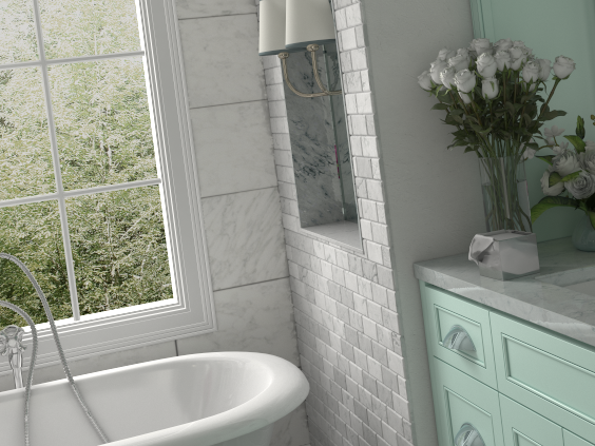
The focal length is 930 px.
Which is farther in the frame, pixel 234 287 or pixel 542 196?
pixel 234 287

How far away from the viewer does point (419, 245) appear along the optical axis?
9.29 feet

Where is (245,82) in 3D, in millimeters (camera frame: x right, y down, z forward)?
(-217, -580, 3857)

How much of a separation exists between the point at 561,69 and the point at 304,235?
149 centimetres

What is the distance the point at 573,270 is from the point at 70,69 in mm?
6890

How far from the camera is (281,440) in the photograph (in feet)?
13.3

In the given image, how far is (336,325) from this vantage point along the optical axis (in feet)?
11.3

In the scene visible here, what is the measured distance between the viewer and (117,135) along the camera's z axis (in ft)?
28.7

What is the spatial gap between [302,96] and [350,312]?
808 millimetres

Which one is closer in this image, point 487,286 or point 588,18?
point 487,286

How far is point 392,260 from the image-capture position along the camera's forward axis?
111 inches

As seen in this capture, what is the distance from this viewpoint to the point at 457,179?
2.85 meters

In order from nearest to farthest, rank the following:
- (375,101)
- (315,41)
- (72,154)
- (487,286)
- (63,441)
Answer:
(487,286) → (375,101) → (315,41) → (63,441) → (72,154)

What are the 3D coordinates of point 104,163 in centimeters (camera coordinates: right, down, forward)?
(-177, -55, 874)

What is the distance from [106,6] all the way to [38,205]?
190 centimetres

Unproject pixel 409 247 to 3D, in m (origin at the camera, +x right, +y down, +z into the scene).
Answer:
(0.34, 0.07, 2.82)

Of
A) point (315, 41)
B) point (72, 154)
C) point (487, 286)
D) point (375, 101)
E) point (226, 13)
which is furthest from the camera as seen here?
point (72, 154)

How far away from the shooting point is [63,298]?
28.8 ft

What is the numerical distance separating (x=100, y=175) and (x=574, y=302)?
7.08 metres

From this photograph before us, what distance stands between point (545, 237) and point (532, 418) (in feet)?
2.51

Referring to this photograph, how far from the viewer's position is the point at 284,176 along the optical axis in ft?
12.5

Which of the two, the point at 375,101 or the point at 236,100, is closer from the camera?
the point at 375,101

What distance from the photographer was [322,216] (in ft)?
12.2
